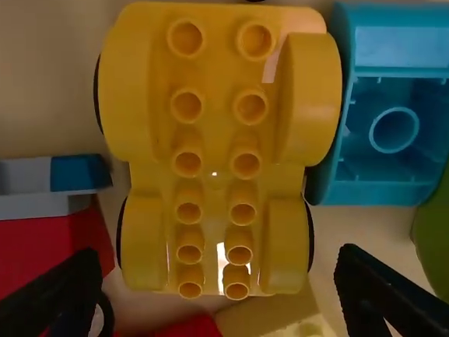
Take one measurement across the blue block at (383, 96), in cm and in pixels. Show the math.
True size ~ 6.0 cm
Edges: (381, 206), (385, 3)
Size in the image = sqrt((385 - 381)**2 + (206 - 3)**2) = 203 px
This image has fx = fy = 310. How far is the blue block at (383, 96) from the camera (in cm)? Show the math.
Distance from the camera = focal length * true size / size in the image = 310 * 6.0 / 203 = 9.2 cm
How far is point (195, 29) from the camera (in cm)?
7.3
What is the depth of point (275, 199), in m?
0.09
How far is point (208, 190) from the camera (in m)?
0.09
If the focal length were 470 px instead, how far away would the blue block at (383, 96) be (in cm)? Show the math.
Distance from the camera = focal length * true size / size in the image = 470 * 6.0 / 203 = 13.9 cm
